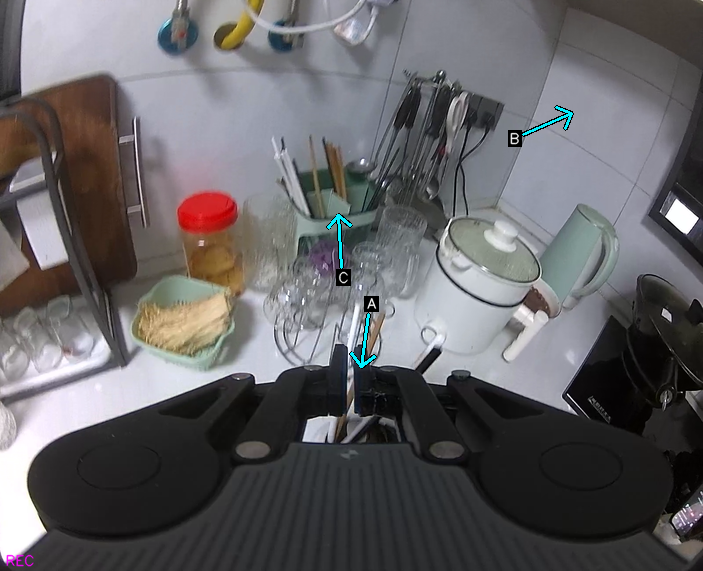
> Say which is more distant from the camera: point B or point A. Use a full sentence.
Comparing point B with point A, the object at greater depth is point B.
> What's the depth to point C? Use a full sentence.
The camera is separated from point C by 530 mm.
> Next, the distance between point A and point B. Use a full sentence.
Going straight from point A to point B covers 1057 mm.
